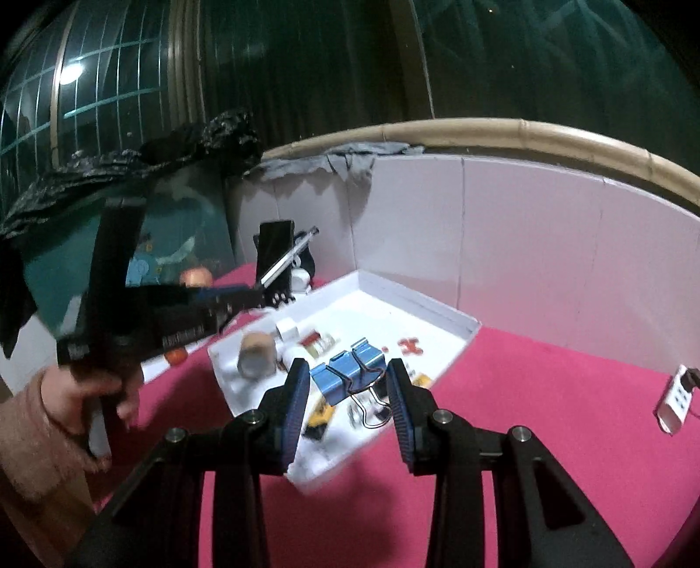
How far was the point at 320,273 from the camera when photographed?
0.570m

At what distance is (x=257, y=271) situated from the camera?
496mm

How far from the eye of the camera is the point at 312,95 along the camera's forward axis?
1.725 ft

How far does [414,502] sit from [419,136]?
18.09 inches

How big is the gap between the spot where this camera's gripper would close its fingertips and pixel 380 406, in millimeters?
191

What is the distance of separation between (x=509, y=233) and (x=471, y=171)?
96mm

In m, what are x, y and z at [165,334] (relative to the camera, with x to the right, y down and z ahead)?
(-0.110, 0.024, 0.135)

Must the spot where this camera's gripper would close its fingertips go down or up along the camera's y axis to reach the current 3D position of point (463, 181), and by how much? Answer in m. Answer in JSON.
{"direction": "up", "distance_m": 0.188}

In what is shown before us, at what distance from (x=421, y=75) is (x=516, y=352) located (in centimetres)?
48.2

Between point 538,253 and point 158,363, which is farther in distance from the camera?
point 158,363

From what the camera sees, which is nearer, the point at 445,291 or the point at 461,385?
the point at 461,385

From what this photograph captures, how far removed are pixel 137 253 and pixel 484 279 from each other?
66.1cm

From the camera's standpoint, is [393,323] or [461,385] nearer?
[461,385]

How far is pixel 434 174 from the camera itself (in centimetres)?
33.5

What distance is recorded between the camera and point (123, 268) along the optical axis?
11.8 cm

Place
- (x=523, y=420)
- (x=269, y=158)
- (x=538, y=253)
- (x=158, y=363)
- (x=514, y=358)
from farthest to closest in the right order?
(x=269, y=158)
(x=158, y=363)
(x=514, y=358)
(x=538, y=253)
(x=523, y=420)

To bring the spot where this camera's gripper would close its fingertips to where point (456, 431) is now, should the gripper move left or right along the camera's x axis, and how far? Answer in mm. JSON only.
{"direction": "right", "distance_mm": 31}

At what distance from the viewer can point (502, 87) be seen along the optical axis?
335 mm

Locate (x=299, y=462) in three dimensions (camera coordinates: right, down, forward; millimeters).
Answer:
(-50, 175, 236)

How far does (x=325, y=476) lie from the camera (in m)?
0.205

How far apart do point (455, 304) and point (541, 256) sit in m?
0.162

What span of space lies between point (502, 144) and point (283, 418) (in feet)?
1.293

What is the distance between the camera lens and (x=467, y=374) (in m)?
0.311

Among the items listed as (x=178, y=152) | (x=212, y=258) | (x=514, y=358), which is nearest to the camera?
(x=514, y=358)

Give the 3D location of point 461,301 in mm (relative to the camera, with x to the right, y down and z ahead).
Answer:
(180, 12, 397)

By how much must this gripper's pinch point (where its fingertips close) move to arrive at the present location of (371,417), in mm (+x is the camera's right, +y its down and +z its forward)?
(26, 102, 150)

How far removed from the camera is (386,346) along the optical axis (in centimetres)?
37.7
